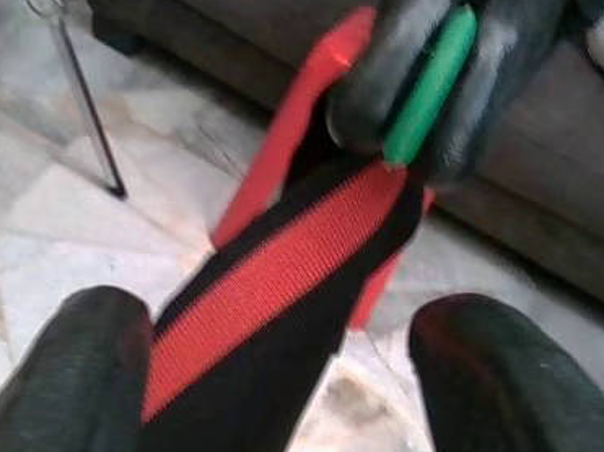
[INFO] the spot at pixel <402, 228> depth: 17 cm.
[INFO] the spot at pixel <541, 371> depth: 8 cm.
[INFO] distance from camera to the spot at pixel <119, 356>: 8 cm.
[INFO] depth reading for the spot at pixel <134, 339>: 8 cm.
[INFO] proximity winner the spot at pixel <74, 352> vs the spot at pixel <354, 446>: The spot at pixel <74, 352>.
[INFO] point-to-point distance the spot at pixel <354, 446>–the spot at pixel <119, 356>: 105 cm.
[INFO] spatial distance the spot at pixel <74, 352> to the spot at pixel <541, 371>: 5 cm.
[INFO] camera-to-spot at pixel <331, 285> distance: 17 cm.
